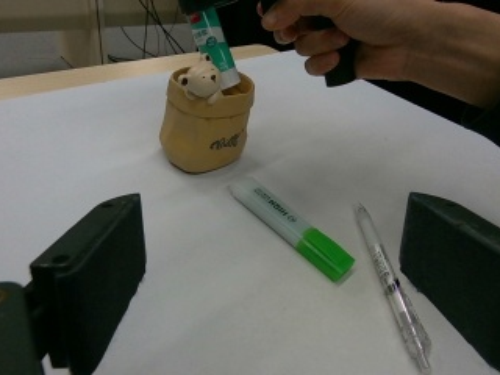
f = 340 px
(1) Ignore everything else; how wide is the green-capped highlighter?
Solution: approximately 2.1 centimeters
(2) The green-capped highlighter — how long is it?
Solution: approximately 12.1 centimeters
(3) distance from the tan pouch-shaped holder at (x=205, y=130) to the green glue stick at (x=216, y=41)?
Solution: approximately 7.3 centimeters
